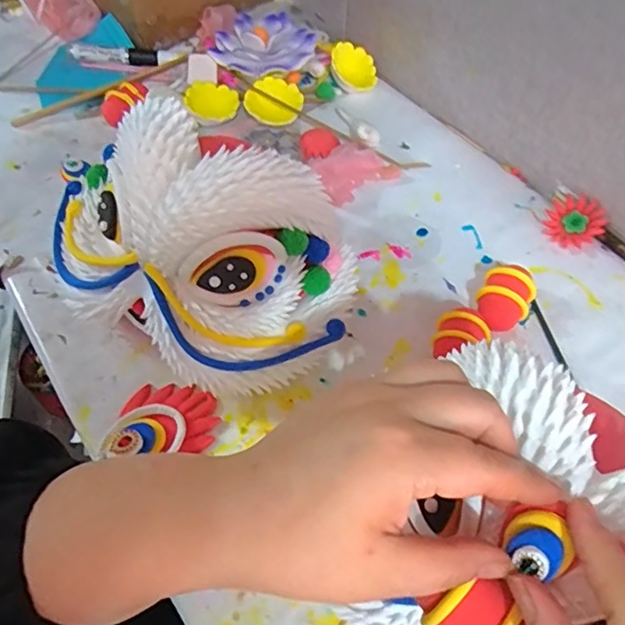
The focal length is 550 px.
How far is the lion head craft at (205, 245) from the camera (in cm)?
38.0
